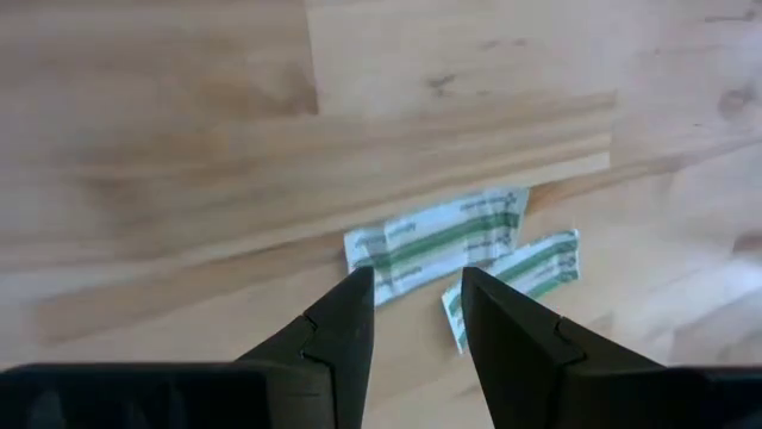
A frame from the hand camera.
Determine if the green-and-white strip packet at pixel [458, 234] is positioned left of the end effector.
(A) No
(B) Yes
A

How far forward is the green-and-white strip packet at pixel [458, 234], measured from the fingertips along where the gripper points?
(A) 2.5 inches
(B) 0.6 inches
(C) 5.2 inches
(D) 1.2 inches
A

